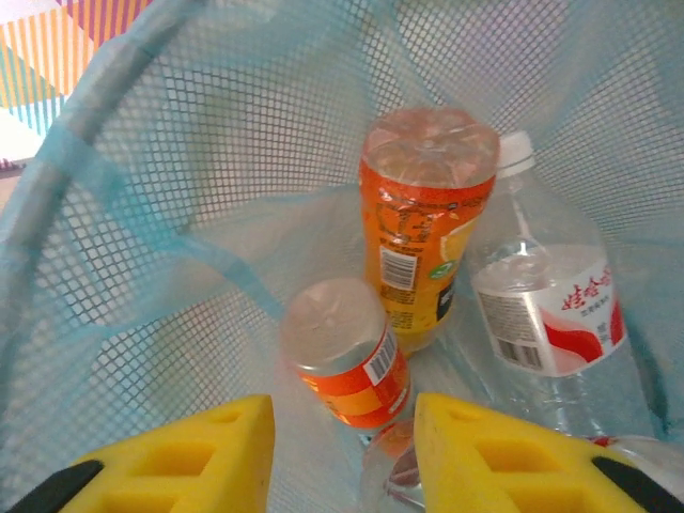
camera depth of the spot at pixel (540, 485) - 5.7cm
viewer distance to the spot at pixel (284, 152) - 16.5cm
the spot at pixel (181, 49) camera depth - 12.1cm
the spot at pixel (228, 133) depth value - 14.4cm
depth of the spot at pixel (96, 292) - 12.1cm
